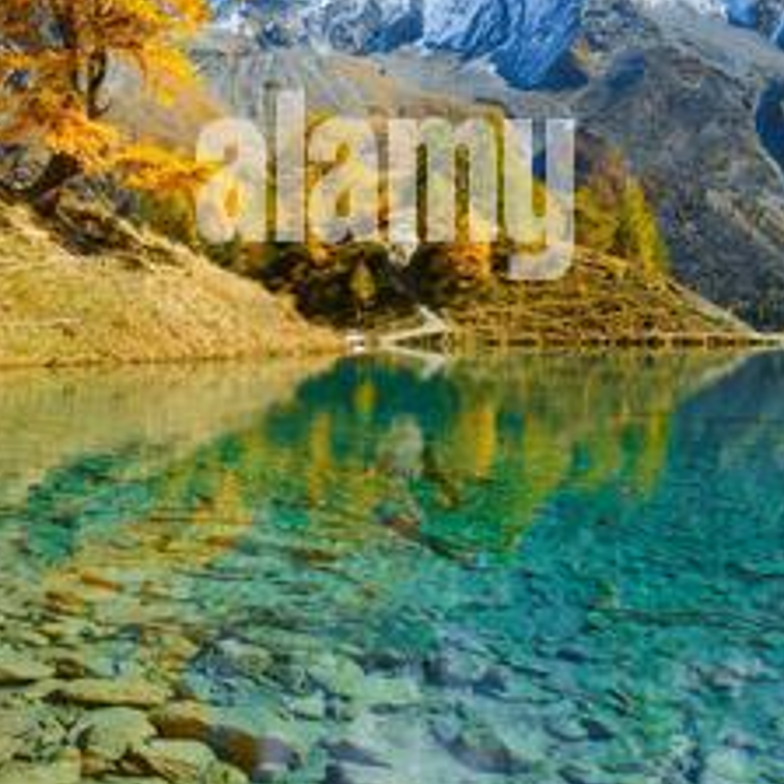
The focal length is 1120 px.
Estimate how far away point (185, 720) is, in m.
6.71
